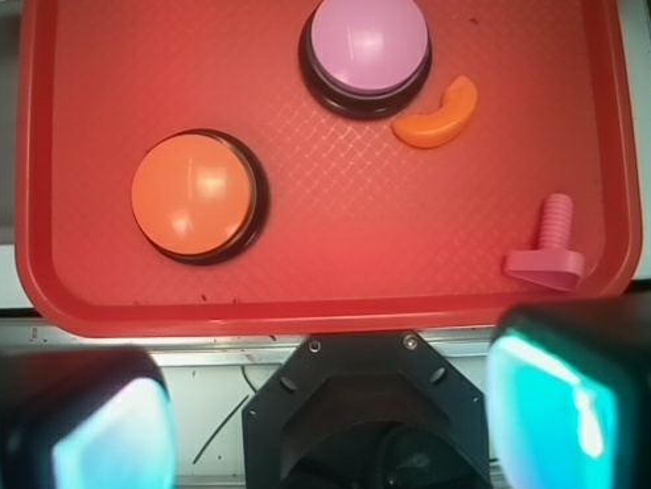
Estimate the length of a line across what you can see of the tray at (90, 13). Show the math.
True span ≈ 40.4 cm
Edges: (17, 115), (630, 115)
Span in the image = 630 - 17 = 613 px
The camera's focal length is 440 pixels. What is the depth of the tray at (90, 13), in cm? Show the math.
Depth = focal length * true span / span in the image = 440 * 40.4 / 613 = 29.0 cm
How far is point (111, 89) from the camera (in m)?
0.288
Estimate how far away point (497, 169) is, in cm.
28.9
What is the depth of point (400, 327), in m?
0.265
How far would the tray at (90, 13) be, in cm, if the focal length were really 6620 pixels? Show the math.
Depth = focal length * true span / span in the image = 6620 * 40.4 / 613 = 436.3 cm
